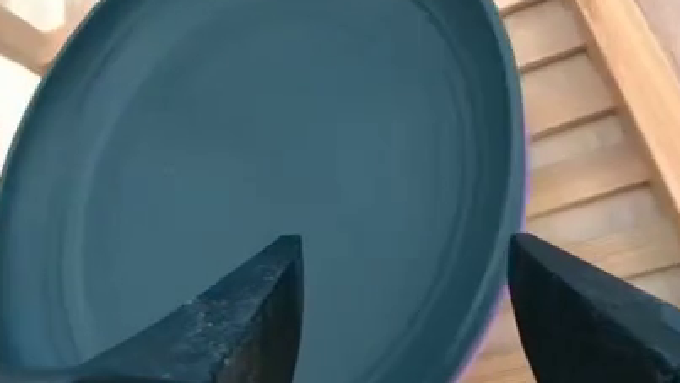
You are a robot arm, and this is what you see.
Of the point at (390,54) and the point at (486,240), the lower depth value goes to the point at (486,240).
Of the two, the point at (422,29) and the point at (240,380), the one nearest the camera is the point at (240,380).
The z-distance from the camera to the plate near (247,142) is 19.3 cm.
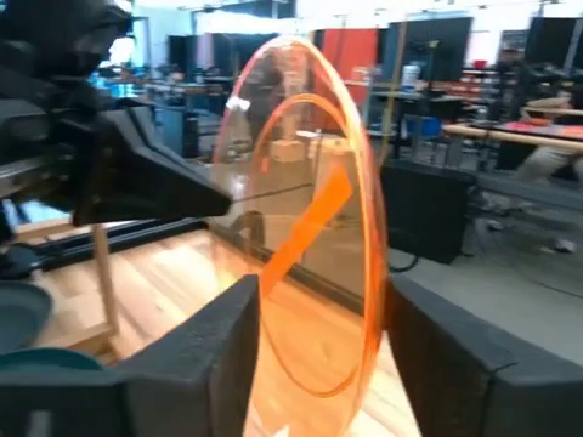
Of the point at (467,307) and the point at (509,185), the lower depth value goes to the point at (467,307).
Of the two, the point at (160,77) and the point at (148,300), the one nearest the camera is the point at (148,300).
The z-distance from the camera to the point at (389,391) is 42.9 cm.
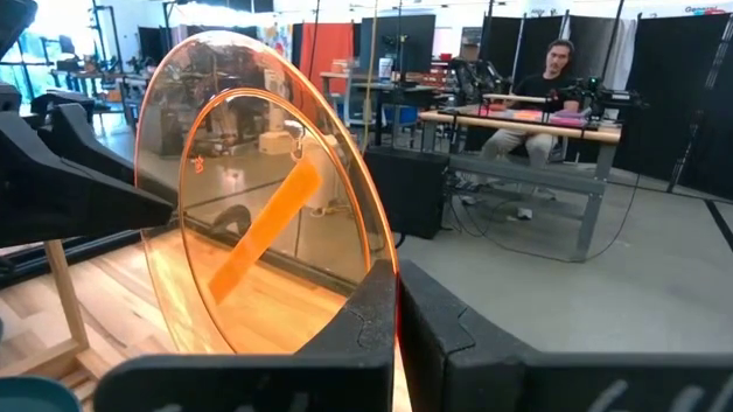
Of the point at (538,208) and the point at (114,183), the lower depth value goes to the point at (114,183).
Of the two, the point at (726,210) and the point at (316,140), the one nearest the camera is the point at (316,140).
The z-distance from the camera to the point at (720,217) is 356.7 cm.
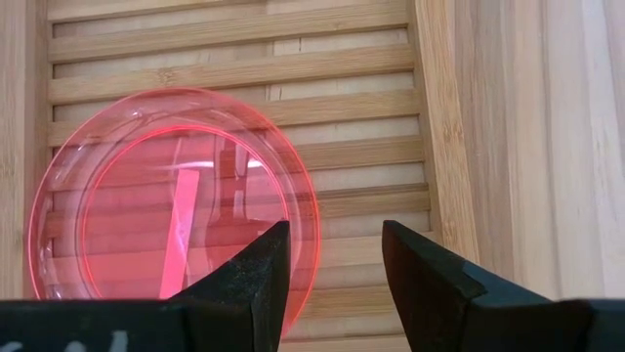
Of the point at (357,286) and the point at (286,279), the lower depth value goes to the point at (286,279).
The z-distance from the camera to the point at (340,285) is 17.2 cm.
